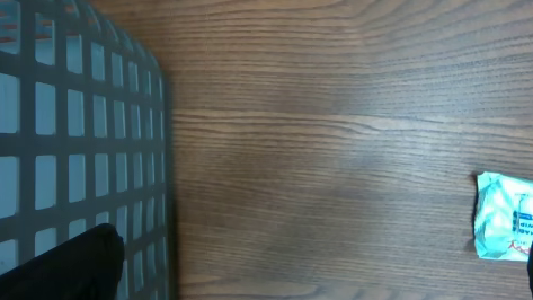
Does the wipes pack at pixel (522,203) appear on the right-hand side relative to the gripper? Yes
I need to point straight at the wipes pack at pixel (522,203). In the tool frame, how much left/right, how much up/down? Right: 178 millimetres, down: 132 millimetres
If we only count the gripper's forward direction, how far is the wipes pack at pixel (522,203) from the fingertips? 176 millimetres
